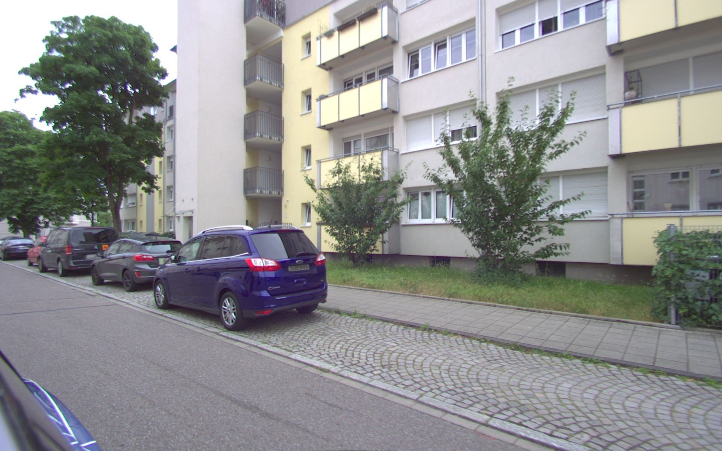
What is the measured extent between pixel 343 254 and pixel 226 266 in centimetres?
651

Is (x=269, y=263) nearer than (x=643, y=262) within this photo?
Yes

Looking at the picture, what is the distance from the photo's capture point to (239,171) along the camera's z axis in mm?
19194

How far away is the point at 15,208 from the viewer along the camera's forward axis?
44644 mm

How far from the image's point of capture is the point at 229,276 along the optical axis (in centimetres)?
599

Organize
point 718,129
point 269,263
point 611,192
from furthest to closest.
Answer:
1. point 611,192
2. point 718,129
3. point 269,263

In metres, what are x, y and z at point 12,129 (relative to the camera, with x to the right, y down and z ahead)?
(-42.27, -11.42, 46.24)

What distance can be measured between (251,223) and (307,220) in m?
4.46

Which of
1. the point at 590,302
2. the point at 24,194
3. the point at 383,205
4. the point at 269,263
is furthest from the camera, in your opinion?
the point at 24,194

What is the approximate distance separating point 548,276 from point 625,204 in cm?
272

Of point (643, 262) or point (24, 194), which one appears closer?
point (643, 262)

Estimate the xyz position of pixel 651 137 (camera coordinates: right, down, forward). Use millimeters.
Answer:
(7166, -2051, 9089)

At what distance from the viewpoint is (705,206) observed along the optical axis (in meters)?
9.59

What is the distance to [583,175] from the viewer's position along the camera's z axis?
11.0 m

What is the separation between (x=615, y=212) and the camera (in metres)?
10.2

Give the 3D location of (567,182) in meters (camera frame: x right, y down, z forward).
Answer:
(6.35, -1.23, 11.23)

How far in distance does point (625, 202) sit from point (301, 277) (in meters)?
9.10

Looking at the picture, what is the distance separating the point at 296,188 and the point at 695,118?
1500 cm

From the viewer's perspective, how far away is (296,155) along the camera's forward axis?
1905cm

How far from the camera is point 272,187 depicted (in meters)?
21.8

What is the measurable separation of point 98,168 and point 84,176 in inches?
45.4

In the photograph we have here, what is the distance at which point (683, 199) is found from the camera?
9823 millimetres

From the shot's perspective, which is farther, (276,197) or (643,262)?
(276,197)
